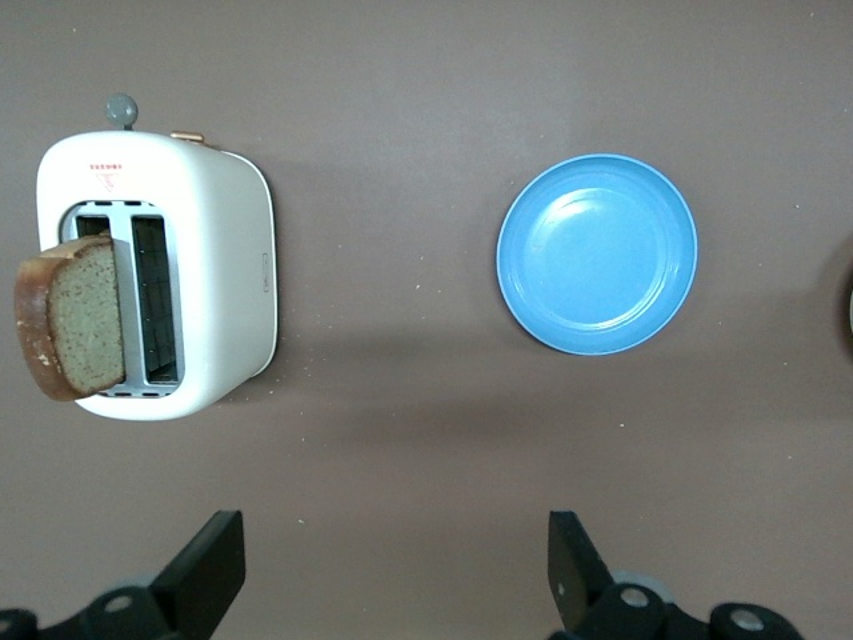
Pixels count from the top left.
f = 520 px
To reach the white toaster, what x, y, z offset in inches should be added to the fingertip position? Axes are the camera's: x right, y down, z forward.
(-6.2, -3.4, 9.2)

